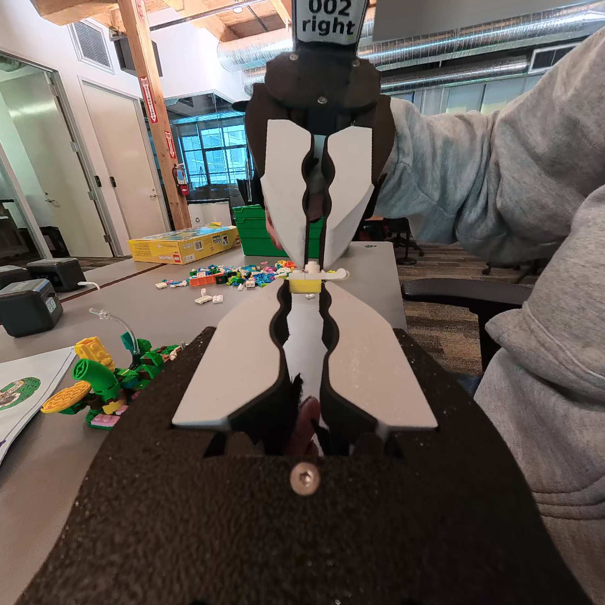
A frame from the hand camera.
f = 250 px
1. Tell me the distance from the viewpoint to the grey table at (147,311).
15.9 inches
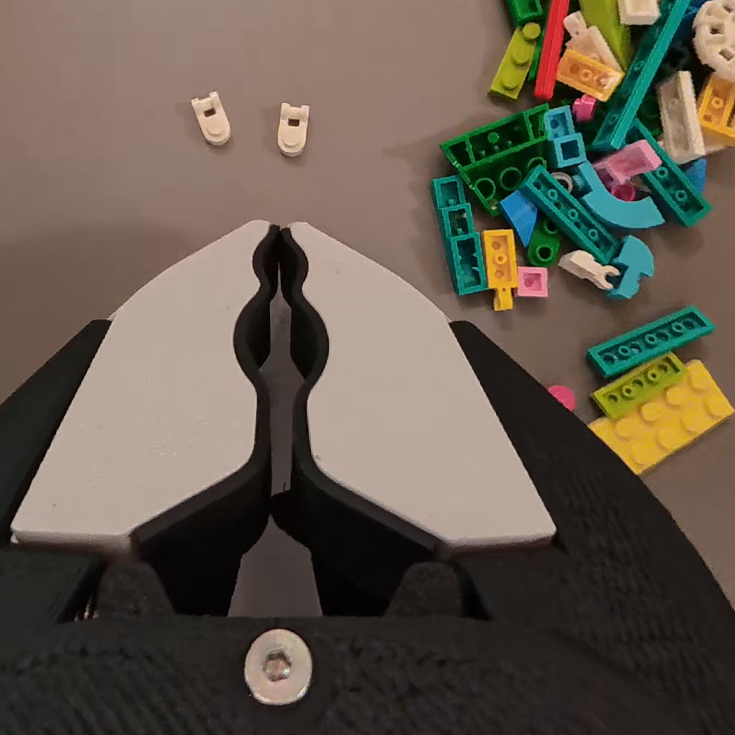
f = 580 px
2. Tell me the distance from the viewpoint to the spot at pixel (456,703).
2.2 inches
